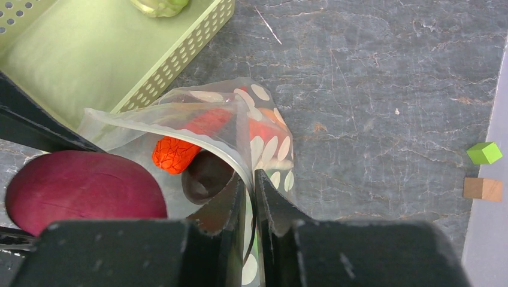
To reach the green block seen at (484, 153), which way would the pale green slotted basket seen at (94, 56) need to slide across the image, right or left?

right

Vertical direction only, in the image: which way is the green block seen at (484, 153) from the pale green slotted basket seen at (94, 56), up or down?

down

